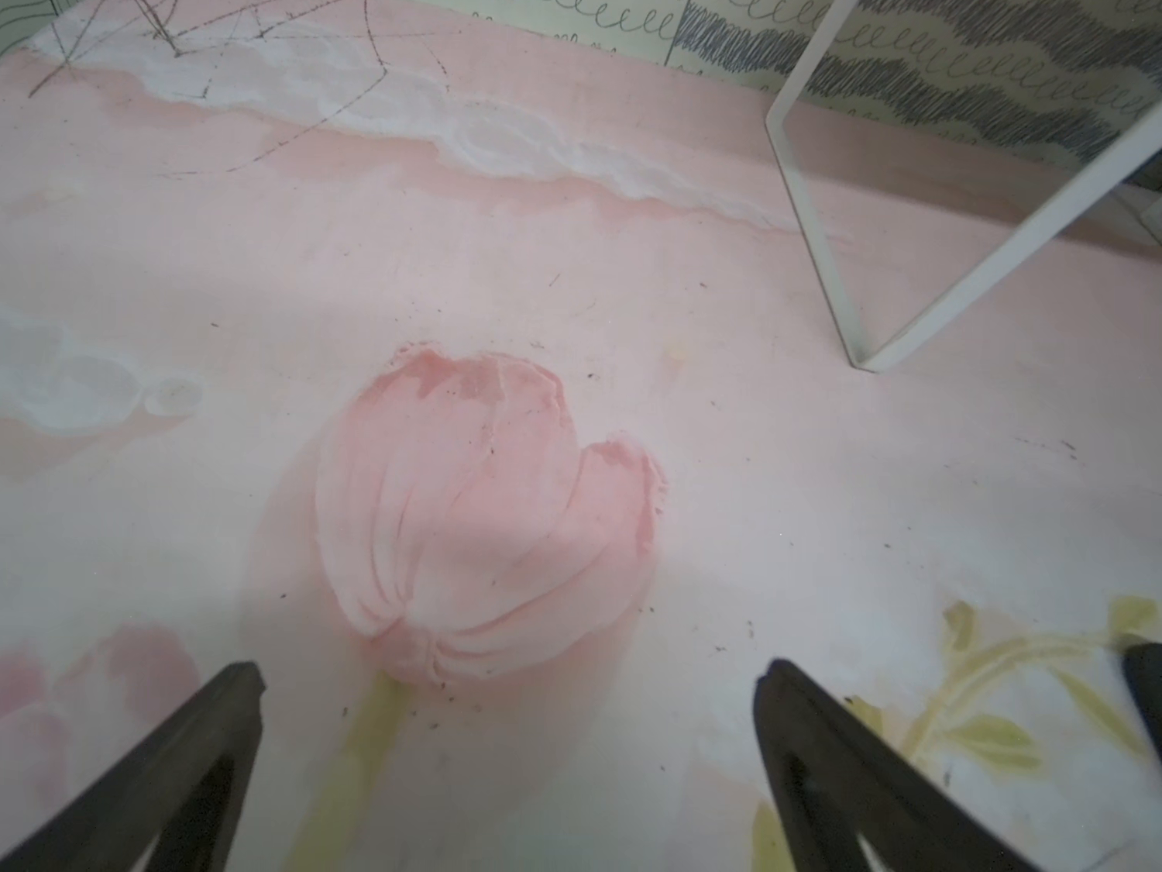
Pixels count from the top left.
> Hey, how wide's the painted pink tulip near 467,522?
10.0 centimeters
